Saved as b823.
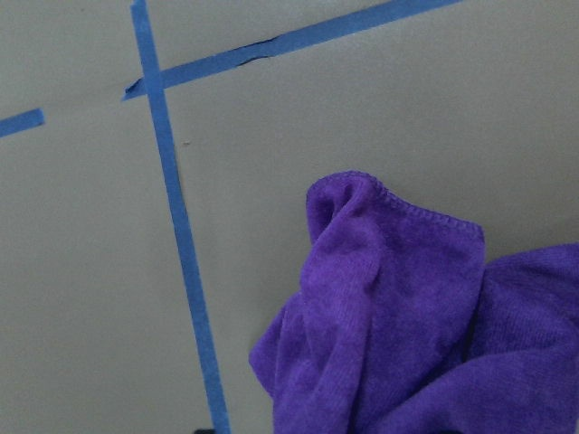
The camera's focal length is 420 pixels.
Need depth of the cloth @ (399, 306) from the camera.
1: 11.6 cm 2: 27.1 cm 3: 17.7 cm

3

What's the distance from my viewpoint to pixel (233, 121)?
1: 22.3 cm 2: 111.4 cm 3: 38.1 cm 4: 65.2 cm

1

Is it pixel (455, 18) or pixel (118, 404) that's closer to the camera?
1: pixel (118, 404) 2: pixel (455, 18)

2

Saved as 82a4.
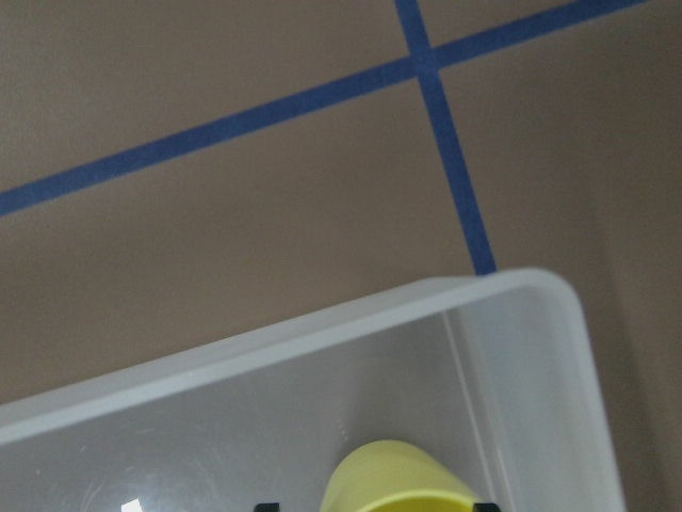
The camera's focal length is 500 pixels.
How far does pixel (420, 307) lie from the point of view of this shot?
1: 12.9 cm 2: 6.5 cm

1

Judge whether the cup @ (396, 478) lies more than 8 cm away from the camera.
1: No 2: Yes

2

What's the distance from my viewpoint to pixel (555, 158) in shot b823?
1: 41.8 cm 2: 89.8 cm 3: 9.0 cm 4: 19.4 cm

4

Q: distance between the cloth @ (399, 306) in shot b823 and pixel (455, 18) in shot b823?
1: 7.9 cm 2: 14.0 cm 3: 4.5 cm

2

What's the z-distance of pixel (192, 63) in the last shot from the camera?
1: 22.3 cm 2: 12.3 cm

1

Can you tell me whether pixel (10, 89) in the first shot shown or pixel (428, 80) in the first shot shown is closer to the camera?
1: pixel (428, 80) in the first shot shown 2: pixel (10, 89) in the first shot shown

1

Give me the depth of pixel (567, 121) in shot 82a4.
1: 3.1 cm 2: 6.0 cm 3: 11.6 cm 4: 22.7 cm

4

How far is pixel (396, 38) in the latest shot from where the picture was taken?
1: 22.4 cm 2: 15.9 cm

1

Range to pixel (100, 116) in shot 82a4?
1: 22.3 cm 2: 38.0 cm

1

